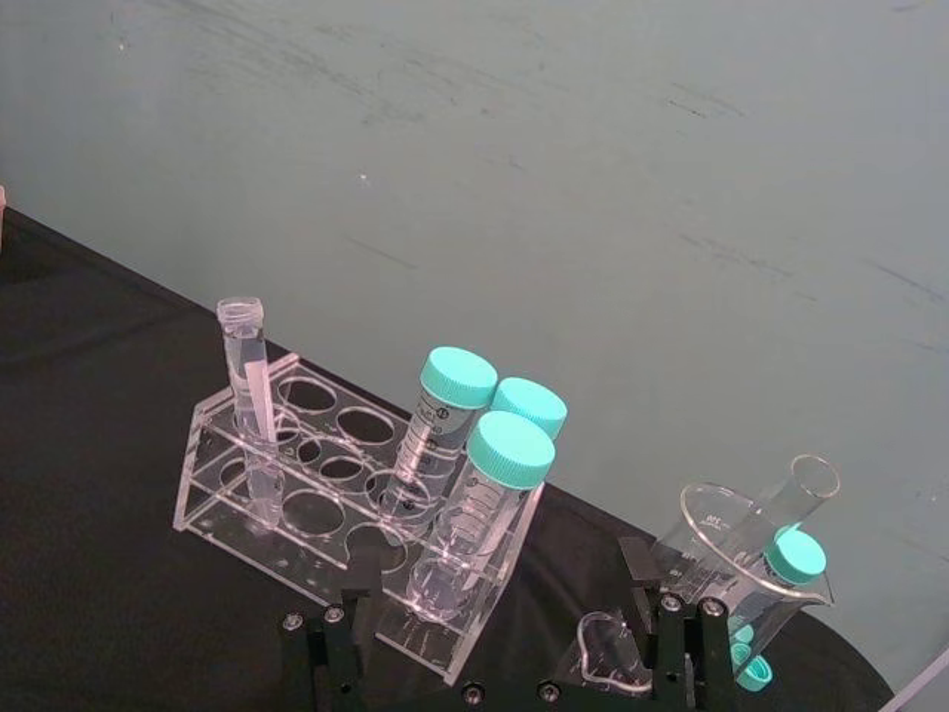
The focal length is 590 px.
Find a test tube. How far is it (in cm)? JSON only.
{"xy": [239, 312], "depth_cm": 24.1}
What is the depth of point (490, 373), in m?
0.271
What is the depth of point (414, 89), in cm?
69.9
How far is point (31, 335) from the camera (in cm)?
37.5
